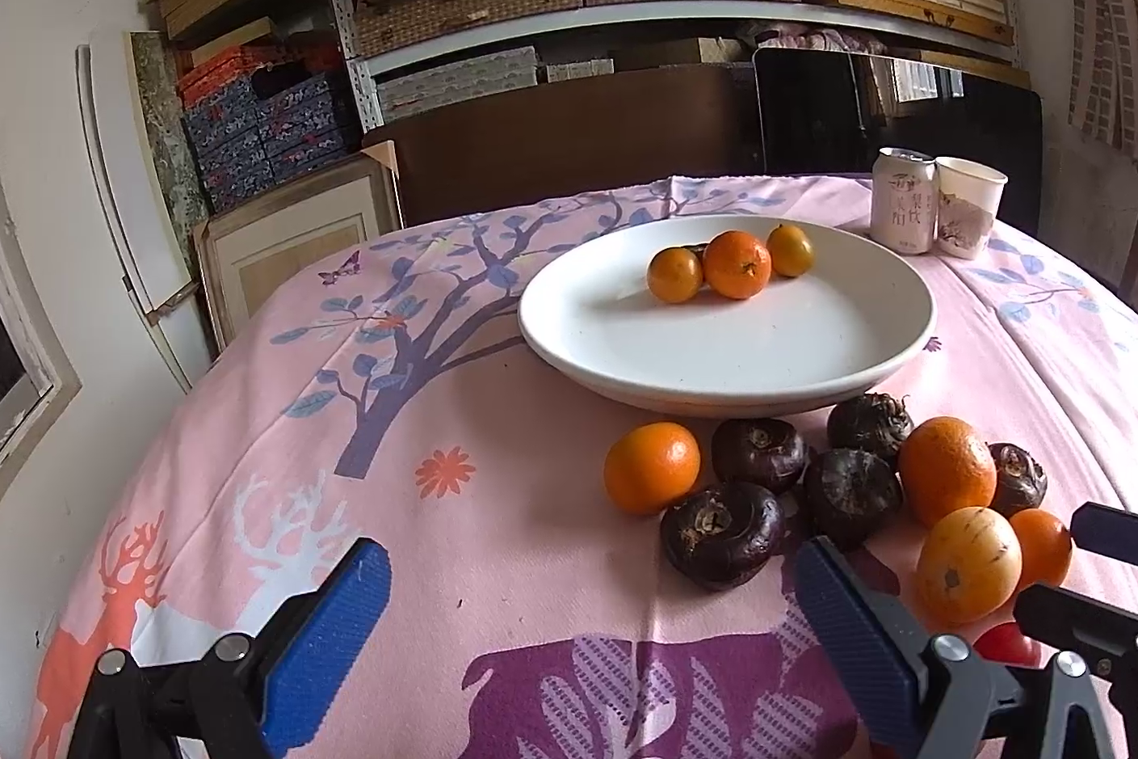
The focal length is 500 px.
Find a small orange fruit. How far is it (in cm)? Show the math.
Location: (653, 466)
Edges: (607, 493), (696, 441)
Span in the image = sqrt((696 - 607)^2 + (493 - 441)^2) = 103 px
Physical span: about 4.0 cm
Distance from the camera = focal length * physical span / span in the image = 500 * 4.0 / 103 = 19.4 cm
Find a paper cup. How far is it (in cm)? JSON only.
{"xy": [972, 189], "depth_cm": 30.3}
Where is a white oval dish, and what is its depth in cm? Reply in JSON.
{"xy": [824, 335], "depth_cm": 27.2}
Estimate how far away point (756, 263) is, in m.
0.29
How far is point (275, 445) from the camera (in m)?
0.27
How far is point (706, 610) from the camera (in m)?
0.17
